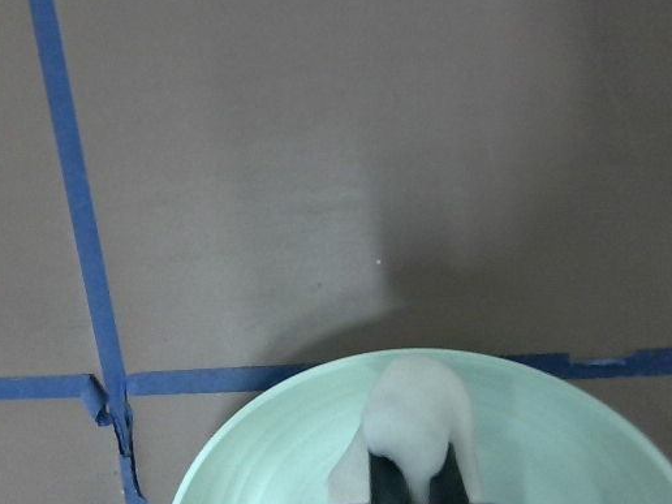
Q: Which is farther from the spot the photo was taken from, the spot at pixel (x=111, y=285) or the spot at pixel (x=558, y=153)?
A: The spot at pixel (x=111, y=285)
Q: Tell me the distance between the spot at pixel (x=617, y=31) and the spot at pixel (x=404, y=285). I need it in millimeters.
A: 108 millimeters
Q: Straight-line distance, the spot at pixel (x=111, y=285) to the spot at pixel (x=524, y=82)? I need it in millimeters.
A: 170 millimeters
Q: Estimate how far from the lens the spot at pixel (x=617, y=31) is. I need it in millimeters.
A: 187 millimeters
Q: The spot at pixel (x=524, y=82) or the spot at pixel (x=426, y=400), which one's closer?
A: The spot at pixel (x=426, y=400)
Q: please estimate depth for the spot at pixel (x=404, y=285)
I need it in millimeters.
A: 217 millimeters
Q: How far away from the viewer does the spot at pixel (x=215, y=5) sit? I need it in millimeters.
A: 211 millimeters
